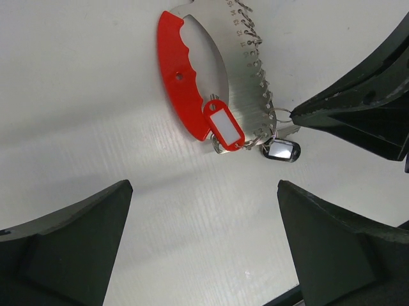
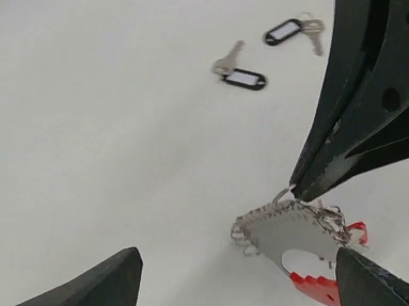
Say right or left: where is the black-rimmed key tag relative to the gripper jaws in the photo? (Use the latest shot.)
right

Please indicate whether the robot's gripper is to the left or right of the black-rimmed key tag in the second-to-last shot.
left

